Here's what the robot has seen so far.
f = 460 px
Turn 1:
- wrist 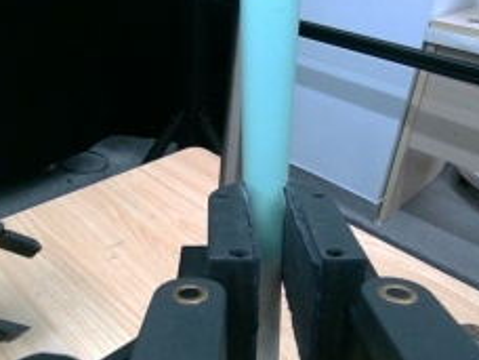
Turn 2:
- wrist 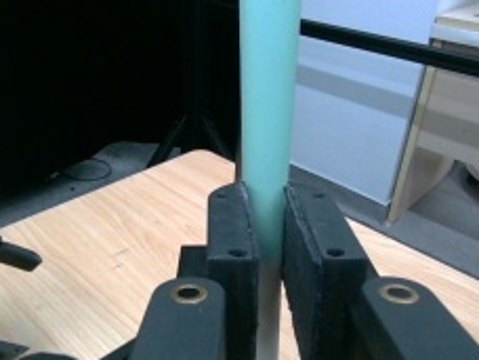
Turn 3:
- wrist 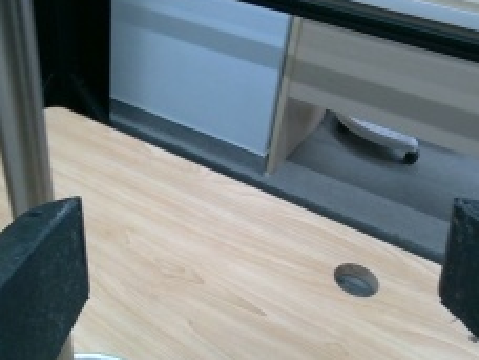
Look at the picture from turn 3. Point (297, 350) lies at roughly 0.4 metres from the camera.
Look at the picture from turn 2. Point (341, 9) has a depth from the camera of 1.5 metres.
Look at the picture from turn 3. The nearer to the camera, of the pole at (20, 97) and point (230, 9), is the pole at (20, 97).
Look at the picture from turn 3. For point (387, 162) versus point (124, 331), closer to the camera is point (124, 331).
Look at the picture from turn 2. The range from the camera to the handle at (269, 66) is 0.1 metres.
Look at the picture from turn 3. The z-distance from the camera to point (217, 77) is 1.7 metres.
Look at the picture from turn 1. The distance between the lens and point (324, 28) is 1.3 metres.
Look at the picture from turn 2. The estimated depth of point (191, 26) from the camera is 1.6 metres.
